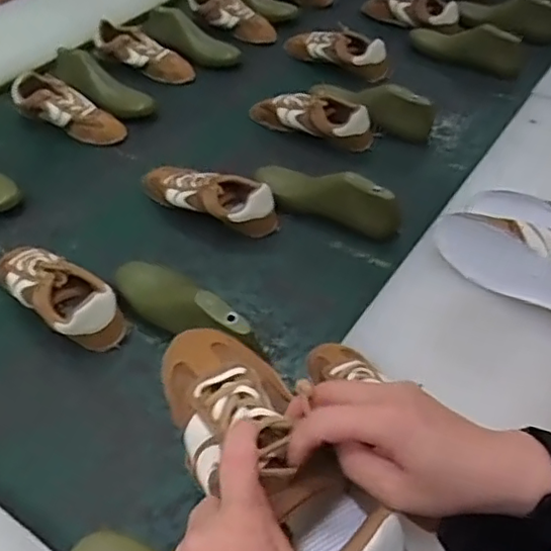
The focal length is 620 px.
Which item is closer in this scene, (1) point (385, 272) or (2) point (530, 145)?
(1) point (385, 272)

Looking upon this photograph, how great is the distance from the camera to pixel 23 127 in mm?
1113

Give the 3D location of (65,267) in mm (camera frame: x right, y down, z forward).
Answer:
(-258, -10, 769)

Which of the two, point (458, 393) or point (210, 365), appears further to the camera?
point (458, 393)

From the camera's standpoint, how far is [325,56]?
1.231m

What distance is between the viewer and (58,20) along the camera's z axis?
1.495m

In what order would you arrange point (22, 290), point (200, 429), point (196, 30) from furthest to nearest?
point (196, 30), point (22, 290), point (200, 429)

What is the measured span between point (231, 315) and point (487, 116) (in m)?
0.735

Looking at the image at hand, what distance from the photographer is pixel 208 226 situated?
88.2cm

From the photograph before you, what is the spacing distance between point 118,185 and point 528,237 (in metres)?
0.637

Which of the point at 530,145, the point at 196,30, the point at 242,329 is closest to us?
the point at 242,329

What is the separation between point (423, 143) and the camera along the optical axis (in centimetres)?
107.6

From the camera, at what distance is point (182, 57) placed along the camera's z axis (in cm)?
122.6

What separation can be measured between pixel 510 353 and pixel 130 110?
31.47 inches

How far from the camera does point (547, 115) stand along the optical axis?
106.4 centimetres

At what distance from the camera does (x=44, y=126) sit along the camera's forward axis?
111.9cm

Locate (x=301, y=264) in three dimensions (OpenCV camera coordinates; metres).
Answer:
(0.037, -0.016, 0.859)

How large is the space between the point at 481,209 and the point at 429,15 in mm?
754

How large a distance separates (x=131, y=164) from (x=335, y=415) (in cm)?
80.6

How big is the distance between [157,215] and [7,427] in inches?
14.65

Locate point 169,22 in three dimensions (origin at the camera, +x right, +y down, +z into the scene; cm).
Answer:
(-21.3, -50.9, 124.5)

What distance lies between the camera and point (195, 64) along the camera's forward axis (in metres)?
1.283

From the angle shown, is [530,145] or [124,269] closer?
[124,269]
